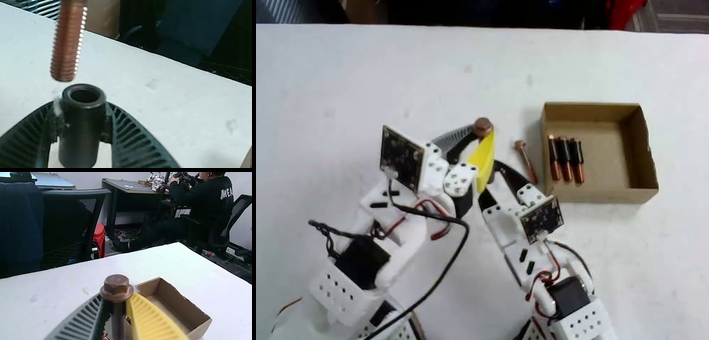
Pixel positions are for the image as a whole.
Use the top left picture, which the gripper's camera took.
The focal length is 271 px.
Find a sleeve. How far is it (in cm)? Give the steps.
Position in the image: (82, 139)
Opposite edges: (59, 129), (104, 124)
Size in the image = √((104 - 59)² + (129 - 124)²) = 45 px
Actual size ≈ 2.1 cm
Depth = focal length · actual size / size in the image = 271 · 2.1 / 45 = 12.6 cm
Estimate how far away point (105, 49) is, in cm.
49.0
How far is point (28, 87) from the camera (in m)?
0.366
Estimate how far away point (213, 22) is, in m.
0.462
